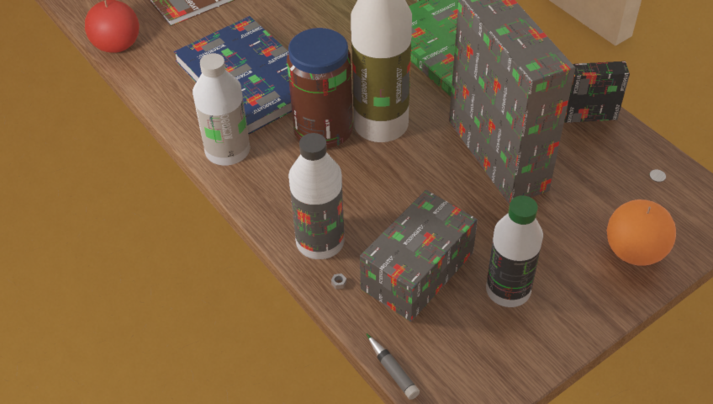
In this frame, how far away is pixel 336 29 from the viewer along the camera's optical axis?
143.9cm

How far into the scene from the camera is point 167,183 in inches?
97.99

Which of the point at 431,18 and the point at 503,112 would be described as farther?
the point at 431,18

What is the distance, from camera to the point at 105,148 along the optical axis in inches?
101.45

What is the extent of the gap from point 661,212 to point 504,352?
0.25 m

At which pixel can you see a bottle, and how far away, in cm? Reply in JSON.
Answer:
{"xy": [317, 199], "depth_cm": 107.0}

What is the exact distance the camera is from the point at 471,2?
1136 millimetres

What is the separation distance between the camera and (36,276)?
2.30 metres

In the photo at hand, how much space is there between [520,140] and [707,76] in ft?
6.00

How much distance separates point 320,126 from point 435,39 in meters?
0.27

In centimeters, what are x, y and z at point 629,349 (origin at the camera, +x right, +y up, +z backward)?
(62.0, -33.6, -213.8)

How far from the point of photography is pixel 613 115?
1.29 m

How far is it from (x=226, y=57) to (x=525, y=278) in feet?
1.88

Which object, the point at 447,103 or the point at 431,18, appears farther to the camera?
the point at 431,18

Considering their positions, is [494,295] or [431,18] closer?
[494,295]

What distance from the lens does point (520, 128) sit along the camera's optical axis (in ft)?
3.63

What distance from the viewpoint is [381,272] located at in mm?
1066

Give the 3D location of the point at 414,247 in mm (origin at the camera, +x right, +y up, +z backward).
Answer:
(66, -53, -1080)
